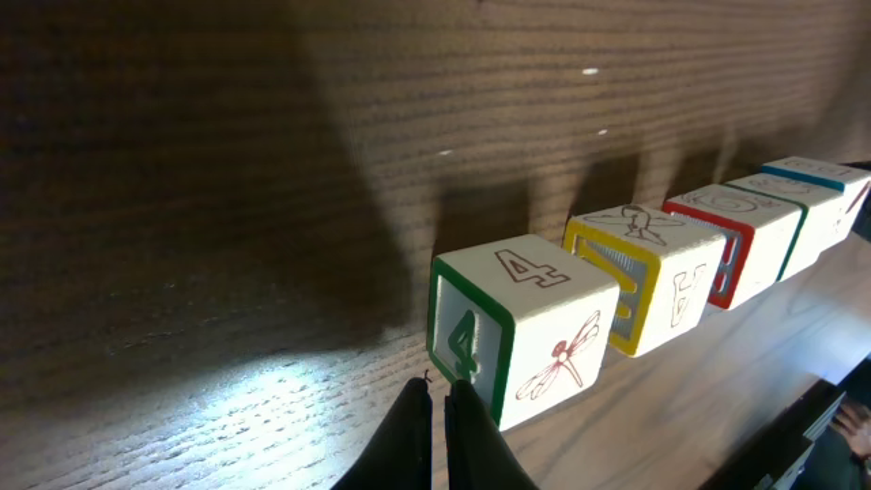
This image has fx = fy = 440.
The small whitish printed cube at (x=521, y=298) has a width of 4.0 centimeters.
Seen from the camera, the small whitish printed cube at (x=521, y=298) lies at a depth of 8.6 centimeters.
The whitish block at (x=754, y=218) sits 13.2 centimeters from the camera.
